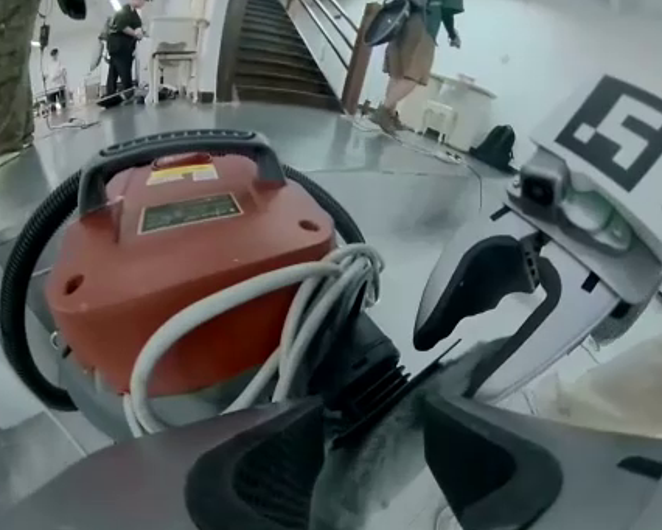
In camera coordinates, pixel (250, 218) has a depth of 136mm.
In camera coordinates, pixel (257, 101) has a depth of 1931mm.
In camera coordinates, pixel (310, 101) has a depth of 2247mm.
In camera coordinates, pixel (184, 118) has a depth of 1084mm.
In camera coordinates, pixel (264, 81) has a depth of 2019mm.
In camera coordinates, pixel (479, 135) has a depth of 2181mm.
